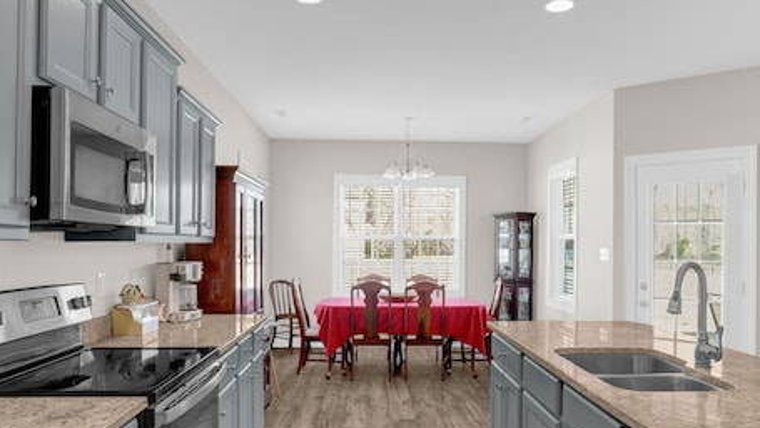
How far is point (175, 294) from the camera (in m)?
3.580
